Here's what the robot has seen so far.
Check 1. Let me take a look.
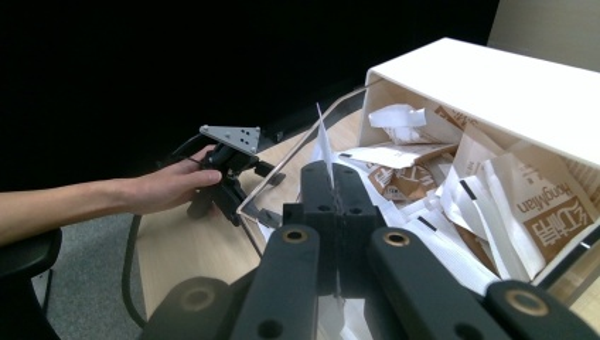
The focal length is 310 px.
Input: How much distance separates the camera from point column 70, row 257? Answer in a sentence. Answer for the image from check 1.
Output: It's 141.8 cm away.
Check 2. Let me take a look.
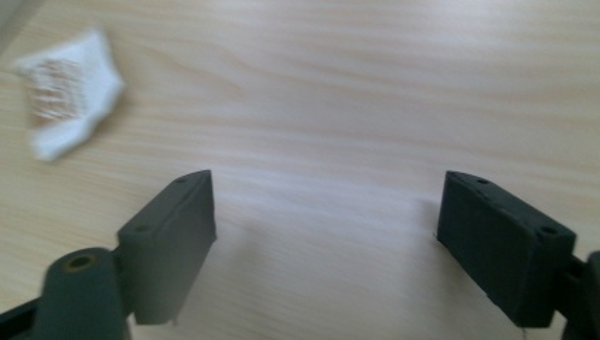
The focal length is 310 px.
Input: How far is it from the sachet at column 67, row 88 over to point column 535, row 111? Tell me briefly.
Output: Close to 21.9 cm.
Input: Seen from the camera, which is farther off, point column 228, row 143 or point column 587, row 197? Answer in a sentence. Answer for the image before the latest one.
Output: Point column 228, row 143 lies farther out.
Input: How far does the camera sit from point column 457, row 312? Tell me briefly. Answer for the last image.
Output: Somewhere near 10.0 cm.
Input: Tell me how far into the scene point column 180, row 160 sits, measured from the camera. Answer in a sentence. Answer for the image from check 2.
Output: I'd say 13.4 cm.
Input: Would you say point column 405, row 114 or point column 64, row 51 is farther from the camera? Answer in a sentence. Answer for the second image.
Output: Point column 64, row 51 lies farther out.
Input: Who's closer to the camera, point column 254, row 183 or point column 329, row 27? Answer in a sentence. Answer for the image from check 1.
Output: Point column 254, row 183 sits closer.
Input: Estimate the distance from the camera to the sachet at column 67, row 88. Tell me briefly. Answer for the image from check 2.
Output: Approximately 15.9 cm.
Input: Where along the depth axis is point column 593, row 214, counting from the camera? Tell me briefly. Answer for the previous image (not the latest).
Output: 14.4 cm from the camera.
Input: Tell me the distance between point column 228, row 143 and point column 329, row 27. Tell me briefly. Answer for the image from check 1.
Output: Roughly 51.4 cm in a straight line.
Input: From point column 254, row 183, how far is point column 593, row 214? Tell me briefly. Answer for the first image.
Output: Straight line: 41.8 cm.
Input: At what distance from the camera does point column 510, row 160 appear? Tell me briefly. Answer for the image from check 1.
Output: 14.2 cm, roughly.
